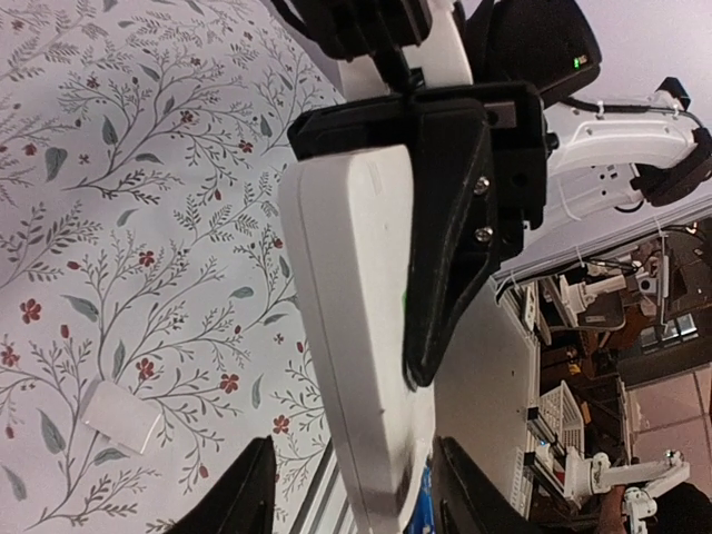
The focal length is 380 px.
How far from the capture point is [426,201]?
101mm

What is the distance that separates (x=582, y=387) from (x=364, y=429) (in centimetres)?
369.4

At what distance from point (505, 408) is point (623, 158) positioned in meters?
0.547

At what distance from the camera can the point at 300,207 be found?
6.7 cm

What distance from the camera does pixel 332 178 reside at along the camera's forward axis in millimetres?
64

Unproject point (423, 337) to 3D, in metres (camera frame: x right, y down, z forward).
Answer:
(0.017, 0.018, 0.088)

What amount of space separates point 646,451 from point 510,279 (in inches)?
134.27

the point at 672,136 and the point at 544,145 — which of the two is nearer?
the point at 544,145

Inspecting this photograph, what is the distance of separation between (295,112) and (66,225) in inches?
13.29

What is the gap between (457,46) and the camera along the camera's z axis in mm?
117

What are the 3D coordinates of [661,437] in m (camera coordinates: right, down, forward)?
(2.850, 1.631, 2.435)

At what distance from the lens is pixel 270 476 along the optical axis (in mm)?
89

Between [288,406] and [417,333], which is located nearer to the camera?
[417,333]

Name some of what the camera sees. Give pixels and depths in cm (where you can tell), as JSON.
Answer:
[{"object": "remote control", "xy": [339, 323], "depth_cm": 7.1}, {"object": "blue battery", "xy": [419, 512]}]

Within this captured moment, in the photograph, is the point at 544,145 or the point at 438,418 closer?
the point at 544,145

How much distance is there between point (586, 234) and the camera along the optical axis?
0.669 meters

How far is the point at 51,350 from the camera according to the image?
0.649 feet

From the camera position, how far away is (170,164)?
12.58 inches
